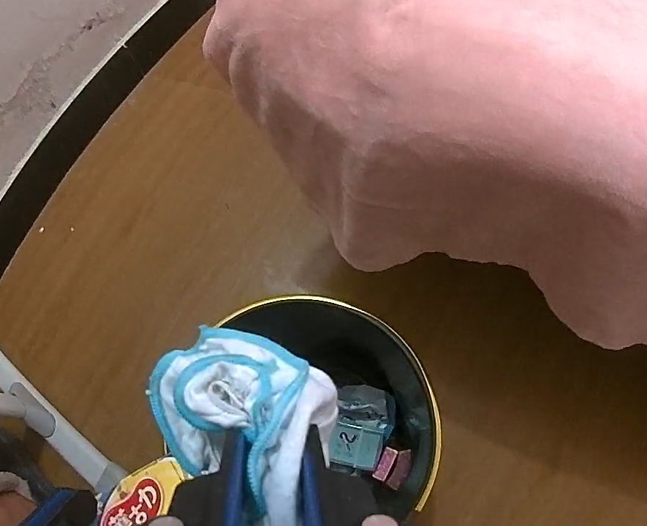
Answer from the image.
- How far is the pale blue box located at [362, 434] from where the picture was taken? (in mm)
- 508 mm
- The point at [496, 473] is it farther from camera than the point at [500, 104]? Write 1 for yes and 0 for no.
- 1
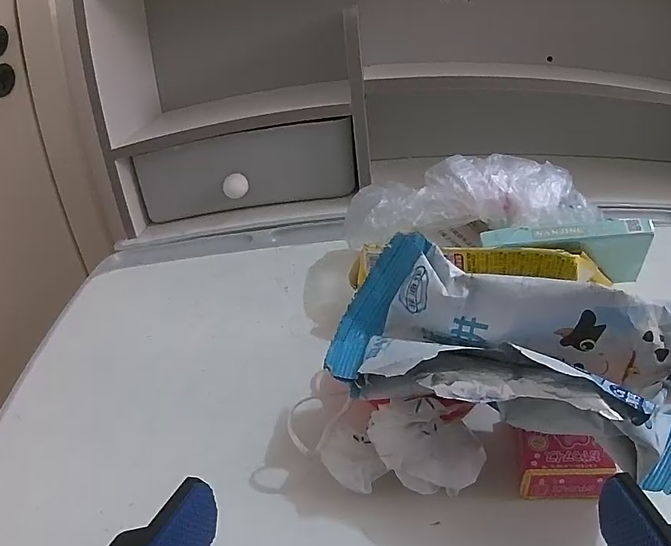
- How far is the point at [104, 267] from where the picture was taken? (in mm)
- 443 mm
- The pink box located at [563, 472] is it farther from camera than the point at [333, 166]? Write 1 for yes and 0 for no.
- 0
